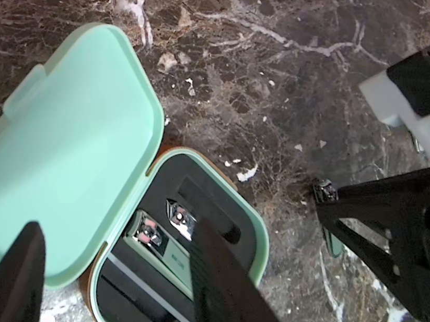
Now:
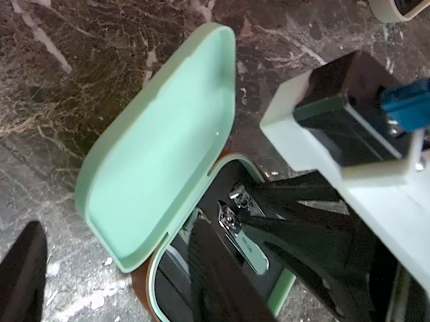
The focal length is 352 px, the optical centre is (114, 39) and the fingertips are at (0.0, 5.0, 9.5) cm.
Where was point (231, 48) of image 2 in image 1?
[127, 43]
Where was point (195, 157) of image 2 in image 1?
[129, 159]
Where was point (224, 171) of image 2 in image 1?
[167, 168]
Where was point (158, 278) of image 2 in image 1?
[102, 290]
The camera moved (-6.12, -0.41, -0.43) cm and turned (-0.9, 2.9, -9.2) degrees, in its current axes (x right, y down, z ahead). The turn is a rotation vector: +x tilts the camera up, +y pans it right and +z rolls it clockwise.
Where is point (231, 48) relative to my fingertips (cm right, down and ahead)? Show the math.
Match in image 1: (127, 43)
Lens distortion: small
With the camera's turn undone = (127, 43) rotated by (0.9, -2.9, 9.2) degrees = (109, 38)
Parallax in x = 109 - 231 = -122 px
Pixels from centre = 109 - 114 = -5 px
Depth = (focal length * move right - pixels from centre * move ahead) / parallax = (352 * (-6.12) - (-5) * (-0.43)) / (-122) = (-2154.24 - 2.15) / (-122) = -2156.39 / (-122) = 17.7 cm
Right of the camera = (x - centre x) * depth / focal length = (231 - 114) * 17.7 / 352 = 5.9 cm
Down from the camera = (y - centre y) * depth / focal length = (48 - 39) * 17.7 / 352 = 0.5 cm
Offset = (right, down, depth) - fingertips = (5.9, 0.5, 17.7) - (0.0, 5.0, 9.5) = (5.9, -4.5, 8.2) cm
Would the fingertips close on that exact spot? no
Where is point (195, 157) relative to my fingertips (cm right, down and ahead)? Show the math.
Match in image 1: (129, 159)
Lens distortion: small
With the camera's turn undone = (129, 159) rotated by (0.9, -2.9, 9.2) degrees = (92, 152)
Parallax in x = 92 - 195 = -103 px
Pixels from centre = 92 - 114 = -22 px
Depth = (focal length * move right - pixels from centre * move ahead) / parallax = (352 * (-6.12) - (-22) * (-0.43)) / (-103) = (-2154.24 - 9.46) / (-103) = -2163.7 / (-103) = 21.0 cm
Right of the camera ≈ 4.8 cm
Down from the camera ≈ 6.6 cm
Offset = (right, down, depth) - fingertips = (4.8, 6.6, 21.0) - (0.0, 5.0, 9.5) = (4.8, 1.6, 11.5) cm
Would the fingertips close on that exact spot? no
